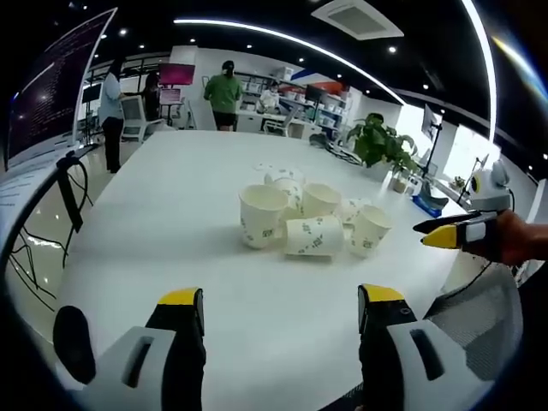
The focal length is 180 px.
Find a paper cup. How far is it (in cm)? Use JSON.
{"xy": [263, 222], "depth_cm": 24.9}
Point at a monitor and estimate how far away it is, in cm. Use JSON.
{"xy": [177, 74], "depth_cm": 196.3}
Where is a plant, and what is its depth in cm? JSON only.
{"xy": [379, 143], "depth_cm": 69.8}
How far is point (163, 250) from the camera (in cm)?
23.2
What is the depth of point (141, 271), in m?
0.188
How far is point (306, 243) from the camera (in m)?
0.260
